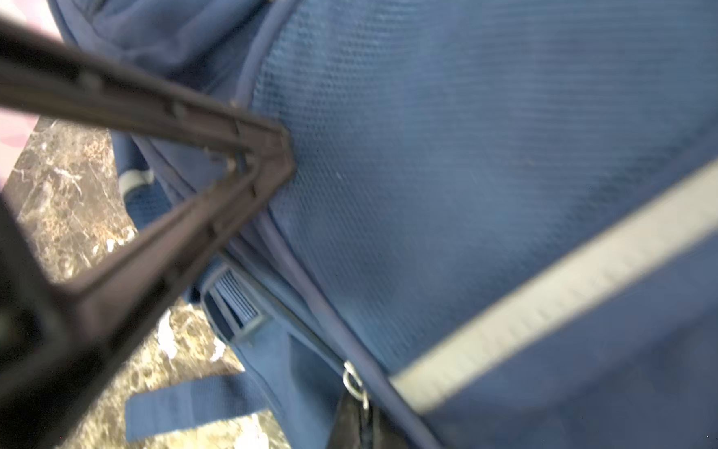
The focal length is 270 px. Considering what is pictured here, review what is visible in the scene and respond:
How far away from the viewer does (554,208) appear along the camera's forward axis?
0.197 feet

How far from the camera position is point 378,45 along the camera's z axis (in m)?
0.077

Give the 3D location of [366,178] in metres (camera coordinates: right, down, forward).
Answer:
(0.002, -0.013, 0.079)

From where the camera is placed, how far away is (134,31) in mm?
88

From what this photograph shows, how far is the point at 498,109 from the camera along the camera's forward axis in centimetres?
6.5

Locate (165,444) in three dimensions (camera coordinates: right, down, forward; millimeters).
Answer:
(-125, 133, 179)

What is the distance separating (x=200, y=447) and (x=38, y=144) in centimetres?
35.8

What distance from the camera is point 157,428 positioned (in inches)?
7.22

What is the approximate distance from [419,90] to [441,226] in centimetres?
3.5

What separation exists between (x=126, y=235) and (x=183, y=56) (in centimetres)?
20.9

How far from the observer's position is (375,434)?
66 mm

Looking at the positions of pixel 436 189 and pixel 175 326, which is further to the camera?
pixel 175 326

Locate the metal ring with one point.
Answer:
(353, 382)

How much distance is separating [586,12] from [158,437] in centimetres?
28.1

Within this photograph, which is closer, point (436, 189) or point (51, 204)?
point (436, 189)

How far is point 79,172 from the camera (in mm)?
272

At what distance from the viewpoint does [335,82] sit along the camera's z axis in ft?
0.264

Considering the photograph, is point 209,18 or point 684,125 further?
point 209,18
